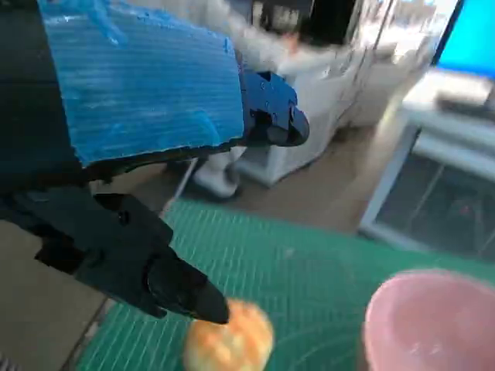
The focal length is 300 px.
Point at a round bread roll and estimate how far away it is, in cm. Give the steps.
Pixel: (229, 341)
Endpoints: (187, 334), (273, 334)
Apparent size = 273 - 187 = 86 px
True size: about 6.8 cm
Distance = focal length * true size / apparent size = 300 * 6.8 / 86 = 23.7 cm
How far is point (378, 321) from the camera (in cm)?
25.6
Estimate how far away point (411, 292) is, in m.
0.27
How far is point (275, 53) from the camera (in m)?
1.08
